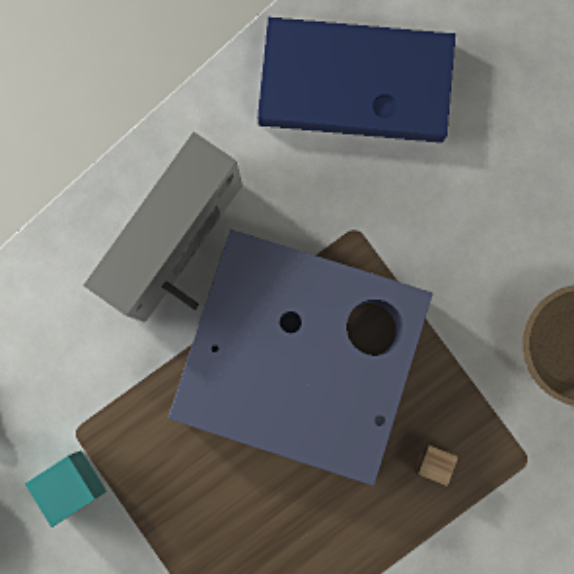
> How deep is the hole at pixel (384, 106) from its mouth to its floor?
0.5 cm
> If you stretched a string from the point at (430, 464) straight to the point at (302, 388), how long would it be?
12.6 cm
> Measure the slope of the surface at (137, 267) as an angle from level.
0°
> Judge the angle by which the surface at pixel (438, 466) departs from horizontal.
0°
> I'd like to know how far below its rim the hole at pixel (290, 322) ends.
3.2 cm
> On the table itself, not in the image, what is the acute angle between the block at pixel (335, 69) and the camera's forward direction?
83°
